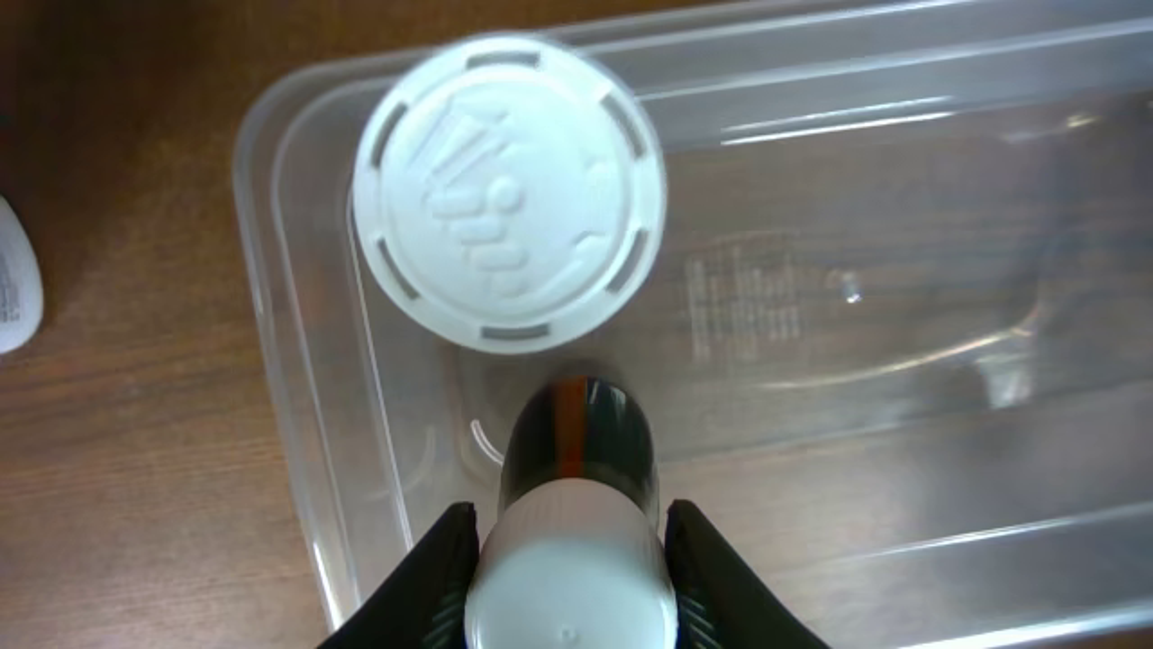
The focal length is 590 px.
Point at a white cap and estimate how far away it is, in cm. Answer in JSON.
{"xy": [570, 592], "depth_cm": 7.6}
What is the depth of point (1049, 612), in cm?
23.7
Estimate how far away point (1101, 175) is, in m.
0.21
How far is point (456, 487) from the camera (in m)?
0.21
